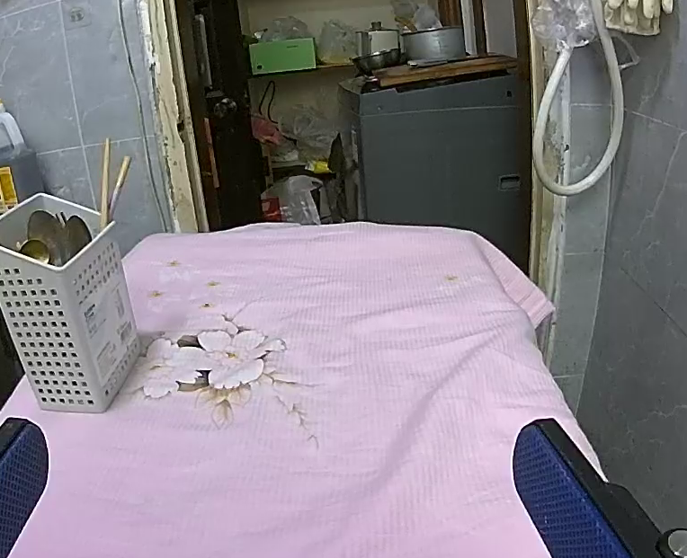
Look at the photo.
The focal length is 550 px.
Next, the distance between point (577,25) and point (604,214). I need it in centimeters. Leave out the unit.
40

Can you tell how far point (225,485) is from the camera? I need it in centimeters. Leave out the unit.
35

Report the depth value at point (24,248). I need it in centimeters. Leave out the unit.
42

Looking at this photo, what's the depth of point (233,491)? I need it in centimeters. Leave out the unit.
35

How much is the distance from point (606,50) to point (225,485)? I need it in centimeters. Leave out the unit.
83

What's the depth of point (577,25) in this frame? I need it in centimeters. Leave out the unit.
76

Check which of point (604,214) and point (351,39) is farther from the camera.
point (351,39)

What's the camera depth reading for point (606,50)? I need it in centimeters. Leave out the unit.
76

